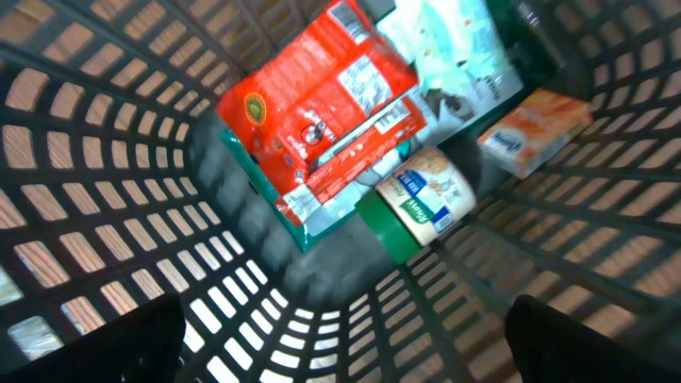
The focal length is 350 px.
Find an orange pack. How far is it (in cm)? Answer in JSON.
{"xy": [296, 111], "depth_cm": 29.7}
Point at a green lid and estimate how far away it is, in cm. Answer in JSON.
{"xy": [398, 240], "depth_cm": 27.2}
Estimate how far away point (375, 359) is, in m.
0.221
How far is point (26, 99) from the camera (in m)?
0.176
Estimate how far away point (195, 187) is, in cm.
32.4
